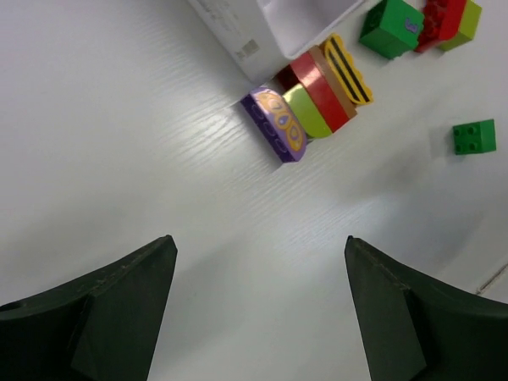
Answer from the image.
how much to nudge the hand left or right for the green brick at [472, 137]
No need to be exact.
0.20 metres right

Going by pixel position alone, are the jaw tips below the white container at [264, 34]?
yes

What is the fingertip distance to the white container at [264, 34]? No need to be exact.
0.13 metres

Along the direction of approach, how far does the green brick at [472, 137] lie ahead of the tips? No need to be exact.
0.17 metres

